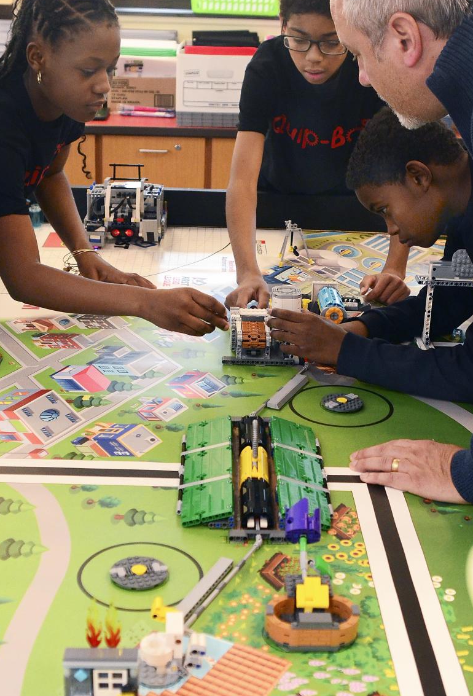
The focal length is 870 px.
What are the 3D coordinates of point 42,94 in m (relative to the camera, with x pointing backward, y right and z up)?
(-1.56, -0.35, 0.46)

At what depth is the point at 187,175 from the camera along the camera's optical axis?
3543 mm

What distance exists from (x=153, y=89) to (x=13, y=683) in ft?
10.5

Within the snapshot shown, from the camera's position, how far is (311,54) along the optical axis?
70.1 inches

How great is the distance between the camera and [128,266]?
6.58 feet

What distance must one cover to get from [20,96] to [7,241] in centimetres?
28

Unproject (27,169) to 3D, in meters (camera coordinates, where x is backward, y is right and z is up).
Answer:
(-1.62, -0.39, 0.33)

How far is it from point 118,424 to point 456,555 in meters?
0.54

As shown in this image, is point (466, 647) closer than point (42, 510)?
Yes

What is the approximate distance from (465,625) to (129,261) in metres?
1.32

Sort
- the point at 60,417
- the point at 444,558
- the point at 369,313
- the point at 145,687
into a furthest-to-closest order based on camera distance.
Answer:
the point at 369,313, the point at 60,417, the point at 444,558, the point at 145,687

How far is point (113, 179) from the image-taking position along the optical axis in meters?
2.26

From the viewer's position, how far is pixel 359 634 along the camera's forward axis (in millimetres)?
905

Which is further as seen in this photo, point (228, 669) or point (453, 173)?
point (453, 173)

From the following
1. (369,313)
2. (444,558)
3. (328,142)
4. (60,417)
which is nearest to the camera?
(444,558)

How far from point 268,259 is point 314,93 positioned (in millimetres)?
398

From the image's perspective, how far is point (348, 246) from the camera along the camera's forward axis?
216 cm

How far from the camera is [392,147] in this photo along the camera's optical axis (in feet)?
4.91

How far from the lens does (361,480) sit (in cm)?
119

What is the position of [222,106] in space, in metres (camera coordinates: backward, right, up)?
(-3.43, -0.05, 0.96)

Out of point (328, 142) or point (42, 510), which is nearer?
point (42, 510)

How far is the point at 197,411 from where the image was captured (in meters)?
1.37

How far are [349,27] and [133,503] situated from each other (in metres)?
0.65
